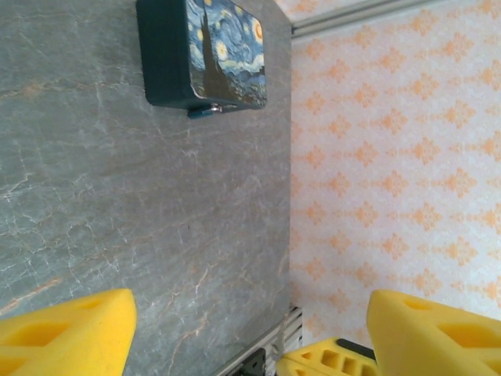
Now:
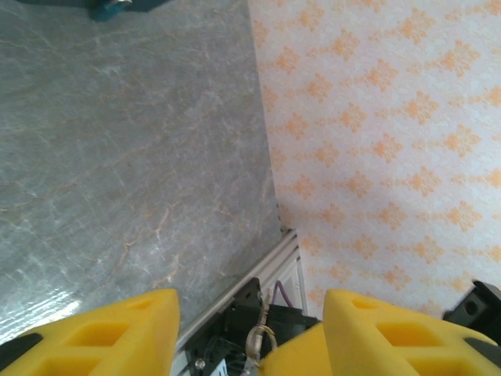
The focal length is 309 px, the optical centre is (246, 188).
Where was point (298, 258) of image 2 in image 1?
[300, 337]
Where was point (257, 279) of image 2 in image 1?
[263, 349]
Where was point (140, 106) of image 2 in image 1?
[205, 182]
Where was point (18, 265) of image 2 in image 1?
hidden
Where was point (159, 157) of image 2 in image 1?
[209, 224]
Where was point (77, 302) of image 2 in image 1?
hidden
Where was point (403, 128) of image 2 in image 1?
[410, 231]
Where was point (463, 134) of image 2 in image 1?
[463, 245]
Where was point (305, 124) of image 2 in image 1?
[324, 213]
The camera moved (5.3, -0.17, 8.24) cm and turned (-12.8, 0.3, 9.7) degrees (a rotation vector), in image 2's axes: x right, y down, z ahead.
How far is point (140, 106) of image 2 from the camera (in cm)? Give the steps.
Same point in image 1: (205, 182)
Lens distortion: small
Without the rotation = (205, 182) rotated by (12.8, -0.3, -9.7) degrees = (196, 119)
Shift in x = 196 - 140 = 56 px
Pixels from centre = 196 - 246 = -50 px
Depth = (focal length * move right - pixels from centre * move ahead) / shift = (309 * 5.3 - (-50) * 8.24) / 56 = (1637.7 - (-412)) / 56 = 2049.7 / 56 = 36.6 cm
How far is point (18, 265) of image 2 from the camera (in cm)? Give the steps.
Same point in image 1: hidden, so can't triangulate
Depth: about 25.1 cm
